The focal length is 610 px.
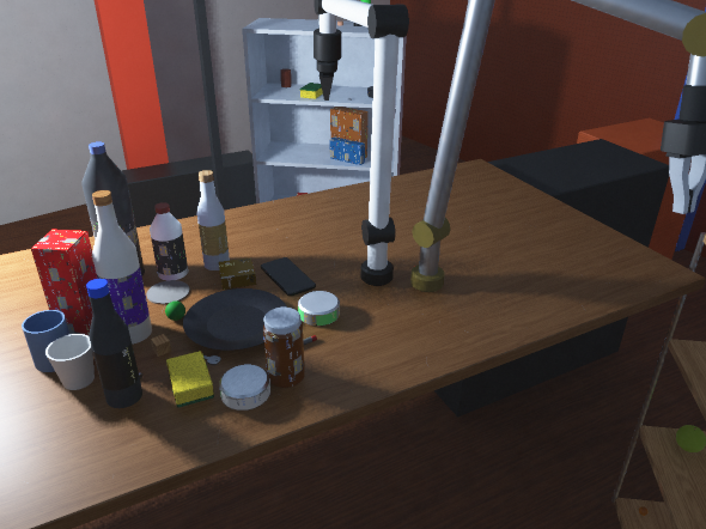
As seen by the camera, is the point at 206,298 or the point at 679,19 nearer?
the point at 679,19

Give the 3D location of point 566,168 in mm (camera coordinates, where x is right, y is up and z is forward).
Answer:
(734, 331, 2069)

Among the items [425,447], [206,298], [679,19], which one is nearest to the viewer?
[679,19]

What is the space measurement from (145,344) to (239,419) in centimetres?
29.1

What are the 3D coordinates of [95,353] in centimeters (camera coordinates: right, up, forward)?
(-41.3, -14.3, 97.8)

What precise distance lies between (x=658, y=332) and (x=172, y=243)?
2198mm

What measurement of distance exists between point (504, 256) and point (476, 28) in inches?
24.09

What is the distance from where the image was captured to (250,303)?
128.8cm

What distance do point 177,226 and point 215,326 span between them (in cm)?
25.8

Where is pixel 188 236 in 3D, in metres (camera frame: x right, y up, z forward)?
(-0.421, 0.072, 1.554)

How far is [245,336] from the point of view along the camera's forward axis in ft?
3.915

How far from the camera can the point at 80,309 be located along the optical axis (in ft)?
3.713

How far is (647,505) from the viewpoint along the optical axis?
1.860 m

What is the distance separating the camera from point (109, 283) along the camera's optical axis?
43.49 inches

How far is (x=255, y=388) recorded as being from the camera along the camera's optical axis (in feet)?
3.359

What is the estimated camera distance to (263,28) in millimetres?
2476

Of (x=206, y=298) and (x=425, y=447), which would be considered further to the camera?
(x=425, y=447)

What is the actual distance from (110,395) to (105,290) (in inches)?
7.77

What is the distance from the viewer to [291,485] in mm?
1943

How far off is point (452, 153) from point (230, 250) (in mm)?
619

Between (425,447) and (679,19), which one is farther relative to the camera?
(425,447)

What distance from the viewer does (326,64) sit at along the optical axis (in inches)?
61.66

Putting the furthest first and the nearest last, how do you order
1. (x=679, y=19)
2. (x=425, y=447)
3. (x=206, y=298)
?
(x=425, y=447), (x=206, y=298), (x=679, y=19)
